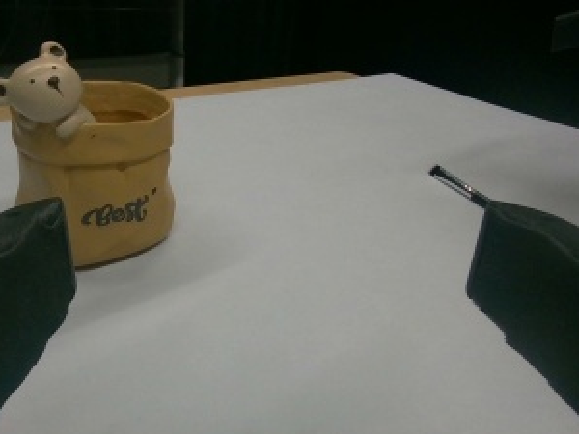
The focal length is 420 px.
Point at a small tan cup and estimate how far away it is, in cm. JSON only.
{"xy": [101, 168], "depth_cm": 19.0}
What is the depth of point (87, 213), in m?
0.198
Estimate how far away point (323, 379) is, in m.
0.174
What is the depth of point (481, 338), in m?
0.202
